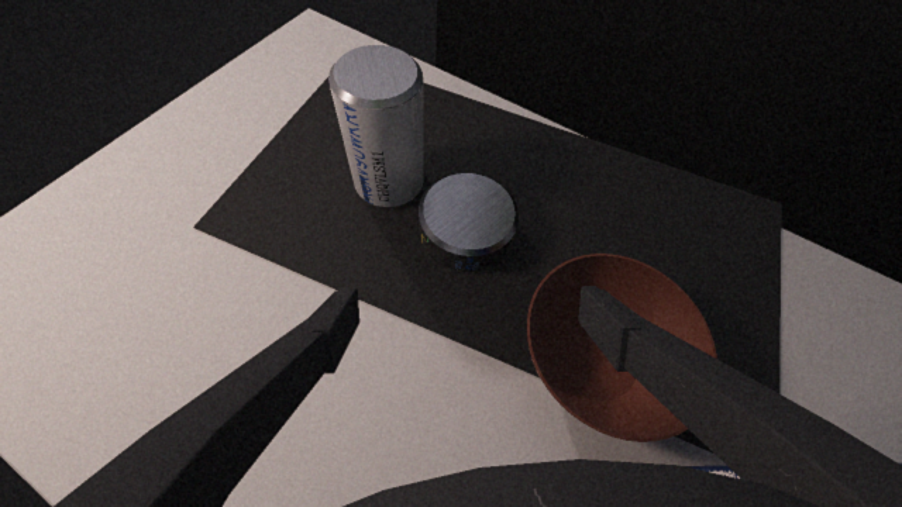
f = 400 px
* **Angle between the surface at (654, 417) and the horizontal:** 59 degrees
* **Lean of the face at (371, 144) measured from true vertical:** 0 degrees
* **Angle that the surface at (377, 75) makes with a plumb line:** 90 degrees
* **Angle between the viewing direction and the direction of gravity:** 29 degrees
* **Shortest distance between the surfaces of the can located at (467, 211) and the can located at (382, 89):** 1.5 cm
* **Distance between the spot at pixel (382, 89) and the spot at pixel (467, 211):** 11.5 cm
